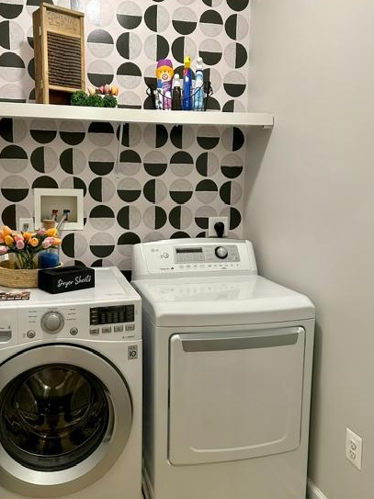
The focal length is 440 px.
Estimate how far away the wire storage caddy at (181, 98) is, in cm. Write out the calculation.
Endpoints: (146, 92), (213, 94)
Physical span ≈ 33.0 cm
Span in pixels = sqrt((213 - 146)^2 + (94 - 92)^2) = 67 px
Depth = focal length * physical span / span in pixels = 440 * 33.0 / 67 = 216.7 cm
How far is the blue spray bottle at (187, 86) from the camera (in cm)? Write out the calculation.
Endpoints: (187, 56), (187, 110)
Physical span ≈ 26.5 cm
Span in pixels = 110 - 56 = 54 px
Depth = focal length * physical span / span in pixels = 440 * 26.5 / 54 = 215.9 cm
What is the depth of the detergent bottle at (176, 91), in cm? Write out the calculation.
Endpoints: (176, 73), (176, 110)
Physical span ≈ 18.3 cm
Span in pixels = 110 - 73 = 37 px
Depth = focal length * physical span / span in pixels = 440 * 18.3 / 37 = 217.6 cm
